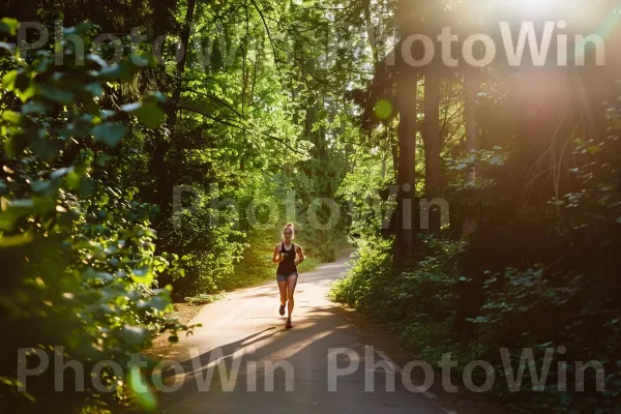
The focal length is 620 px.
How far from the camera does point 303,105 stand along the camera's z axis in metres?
19.5

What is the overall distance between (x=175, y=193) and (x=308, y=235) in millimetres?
30465

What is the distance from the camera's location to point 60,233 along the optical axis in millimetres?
3098

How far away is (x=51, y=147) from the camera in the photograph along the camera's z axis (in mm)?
2586

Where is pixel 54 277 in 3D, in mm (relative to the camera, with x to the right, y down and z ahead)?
(-1189, 329, 2873)

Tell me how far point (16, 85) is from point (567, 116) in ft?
23.8

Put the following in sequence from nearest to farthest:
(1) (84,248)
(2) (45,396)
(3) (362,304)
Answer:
1. (1) (84,248)
2. (2) (45,396)
3. (3) (362,304)

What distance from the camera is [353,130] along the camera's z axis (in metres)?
22.7

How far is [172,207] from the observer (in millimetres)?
19484

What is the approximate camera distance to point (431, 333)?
10828 millimetres

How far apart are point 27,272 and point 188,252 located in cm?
1726

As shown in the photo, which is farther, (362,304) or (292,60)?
(292,60)

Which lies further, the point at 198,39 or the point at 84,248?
the point at 198,39

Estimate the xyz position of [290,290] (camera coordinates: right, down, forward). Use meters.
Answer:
(-0.43, 1.79, 13.28)

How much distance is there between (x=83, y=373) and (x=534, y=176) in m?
6.30

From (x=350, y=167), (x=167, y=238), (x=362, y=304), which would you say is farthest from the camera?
(x=350, y=167)

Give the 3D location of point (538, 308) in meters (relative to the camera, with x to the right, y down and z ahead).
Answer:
(2.64, 1.18, 7.15)

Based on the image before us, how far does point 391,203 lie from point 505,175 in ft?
33.6

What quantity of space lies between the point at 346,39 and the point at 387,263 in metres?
6.94

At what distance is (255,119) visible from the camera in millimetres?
25828

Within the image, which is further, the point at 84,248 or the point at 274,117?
the point at 274,117

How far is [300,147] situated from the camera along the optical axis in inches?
835

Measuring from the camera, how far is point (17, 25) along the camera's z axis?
2.56 m
